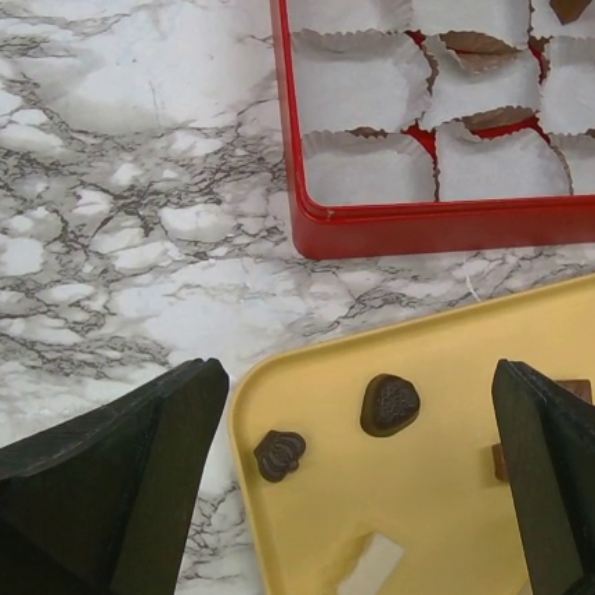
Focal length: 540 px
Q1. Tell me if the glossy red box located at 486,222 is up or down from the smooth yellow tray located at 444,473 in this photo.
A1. Up.

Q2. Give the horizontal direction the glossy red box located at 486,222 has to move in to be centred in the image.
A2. Left.

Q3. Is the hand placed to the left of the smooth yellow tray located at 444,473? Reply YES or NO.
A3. YES.

